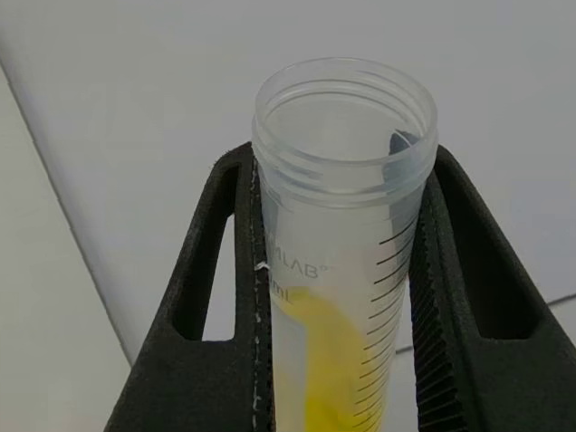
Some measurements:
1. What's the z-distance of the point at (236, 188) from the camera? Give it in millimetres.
Looks like 117 mm.
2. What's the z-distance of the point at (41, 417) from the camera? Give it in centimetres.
Approximately 38 cm.
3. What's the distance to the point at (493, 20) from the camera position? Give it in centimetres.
The camera is 32 cm from the point at (493, 20).
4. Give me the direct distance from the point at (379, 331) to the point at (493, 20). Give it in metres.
They're about 0.25 m apart.
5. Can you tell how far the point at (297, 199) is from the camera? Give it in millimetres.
The point at (297, 199) sits about 106 mm away.
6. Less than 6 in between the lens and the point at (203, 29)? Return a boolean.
False
